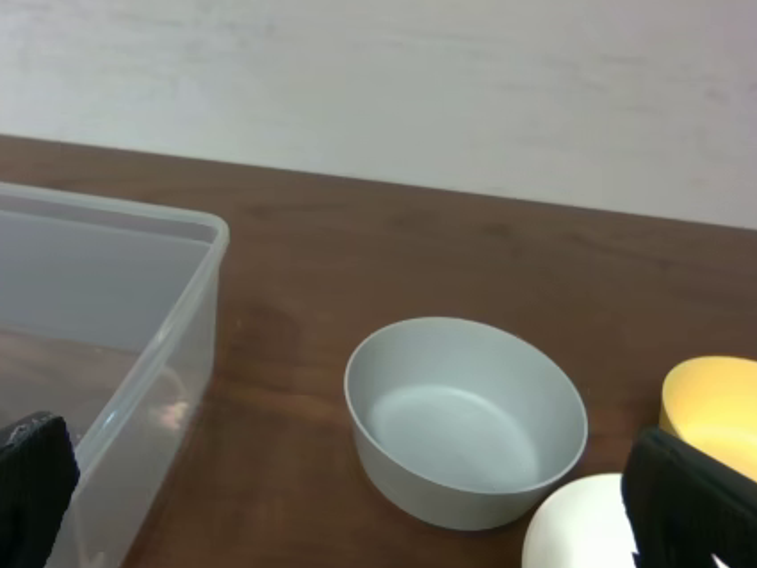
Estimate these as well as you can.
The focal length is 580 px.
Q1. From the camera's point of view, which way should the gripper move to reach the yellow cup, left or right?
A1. right

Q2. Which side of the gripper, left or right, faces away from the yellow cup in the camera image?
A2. left

